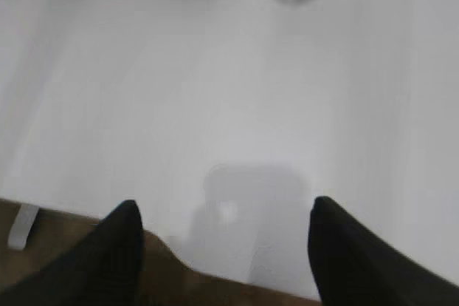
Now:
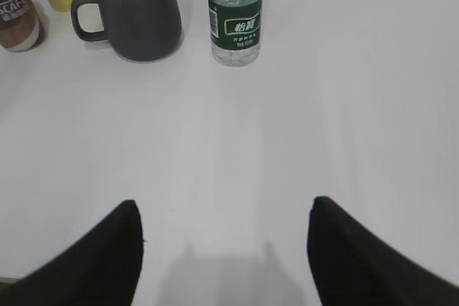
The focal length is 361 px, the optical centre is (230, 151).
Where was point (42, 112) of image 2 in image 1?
[97, 52]
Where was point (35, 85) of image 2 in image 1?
[89, 20]
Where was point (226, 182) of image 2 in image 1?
[273, 141]
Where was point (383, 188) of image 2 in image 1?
[434, 162]
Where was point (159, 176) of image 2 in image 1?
[208, 129]
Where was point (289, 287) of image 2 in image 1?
hidden
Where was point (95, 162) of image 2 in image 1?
[148, 110]
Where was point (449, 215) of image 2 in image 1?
out of view
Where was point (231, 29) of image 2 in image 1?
out of view
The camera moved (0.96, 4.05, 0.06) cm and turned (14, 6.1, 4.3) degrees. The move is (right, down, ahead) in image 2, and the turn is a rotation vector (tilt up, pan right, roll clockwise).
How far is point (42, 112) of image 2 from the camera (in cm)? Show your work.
In image 1: (97, 52)
Lens distortion: small
With the camera's turn undone = (97, 52) rotated by (-14, -6.1, -4.3) degrees = (53, 152)
Shift in y = 152 - 112 = 40 px
Pixels from centre = 152 - 151 = 1 px
Depth = (focal length * move down - pixels from centre * move ahead) / shift = (361 * 4.05 - 1 * 0.06) / 40 = (1462.05 - 0.06) / 40 = 1461.99 / 40 = 36.5 cm
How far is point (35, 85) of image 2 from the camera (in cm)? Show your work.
In image 1: (89, 20)
Lens distortion: small
With the camera's turn undone = (89, 20) rotated by (-14, -6.1, -4.3) degrees = (45, 122)
Shift in y = 122 - 85 = 37 px
Pixels from centre = 122 - 151 = -29 px
Depth = (focal length * move down - pixels from centre * move ahead) / shift = (361 * 4.05 - (-29) * 0.06) / 37 = (1462.05 - (-1.74)) / 37 = 1463.79 / 37 = 39.6 cm
